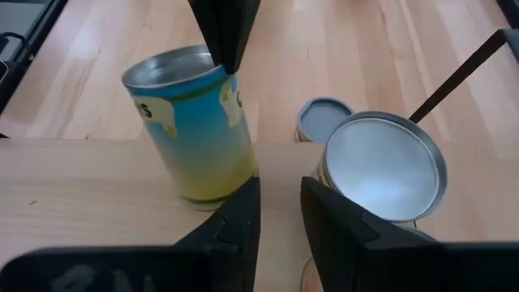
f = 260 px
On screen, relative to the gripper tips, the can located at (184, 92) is higher.
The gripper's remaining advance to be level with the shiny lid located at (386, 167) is 1.6 in.
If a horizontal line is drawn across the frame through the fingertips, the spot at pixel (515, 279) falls below it.
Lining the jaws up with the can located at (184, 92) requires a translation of 1.9 in left and 1.3 in up.
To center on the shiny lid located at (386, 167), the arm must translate right.
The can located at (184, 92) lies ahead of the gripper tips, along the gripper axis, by 1.7 in.
